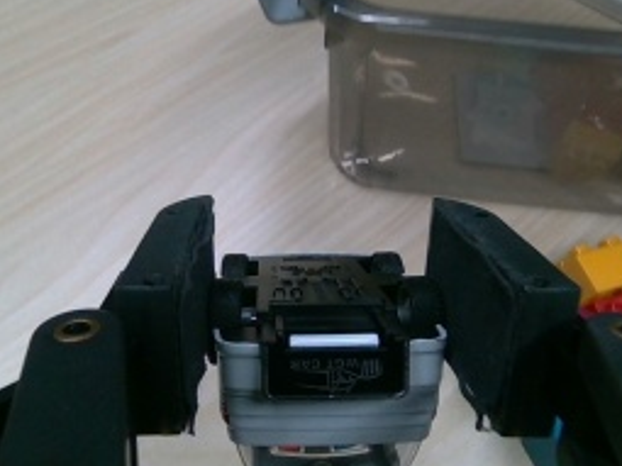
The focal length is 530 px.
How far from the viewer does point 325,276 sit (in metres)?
0.105

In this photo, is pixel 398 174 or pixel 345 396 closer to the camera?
pixel 345 396

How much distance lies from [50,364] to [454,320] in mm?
64

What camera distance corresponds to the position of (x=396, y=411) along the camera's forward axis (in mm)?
91

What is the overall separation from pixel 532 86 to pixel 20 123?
0.918ft

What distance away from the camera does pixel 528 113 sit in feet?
0.688

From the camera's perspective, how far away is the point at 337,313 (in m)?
0.091

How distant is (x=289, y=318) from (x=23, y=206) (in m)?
0.249

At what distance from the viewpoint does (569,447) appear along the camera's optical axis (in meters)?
0.075

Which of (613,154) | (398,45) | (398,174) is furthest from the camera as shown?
(398,174)

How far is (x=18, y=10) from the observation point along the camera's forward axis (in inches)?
13.83

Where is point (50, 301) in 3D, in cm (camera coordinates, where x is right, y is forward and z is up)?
(-13.1, 25.8, -3.4)

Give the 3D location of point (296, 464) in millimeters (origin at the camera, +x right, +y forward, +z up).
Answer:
(-3, 96, -41)

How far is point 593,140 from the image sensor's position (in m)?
0.224

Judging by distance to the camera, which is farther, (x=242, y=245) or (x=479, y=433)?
(x=242, y=245)

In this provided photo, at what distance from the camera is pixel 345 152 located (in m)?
0.262

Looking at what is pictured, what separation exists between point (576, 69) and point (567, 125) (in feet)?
0.154

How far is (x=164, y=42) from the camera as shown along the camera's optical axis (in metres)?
0.342

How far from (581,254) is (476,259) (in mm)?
189

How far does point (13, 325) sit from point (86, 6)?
23.0 cm

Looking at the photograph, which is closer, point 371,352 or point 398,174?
point 371,352

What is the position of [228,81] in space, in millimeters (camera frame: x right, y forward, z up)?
(-52, 327, 95)

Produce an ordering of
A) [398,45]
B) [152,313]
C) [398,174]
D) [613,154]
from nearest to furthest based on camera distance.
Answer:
1. [152,313]
2. [398,45]
3. [613,154]
4. [398,174]
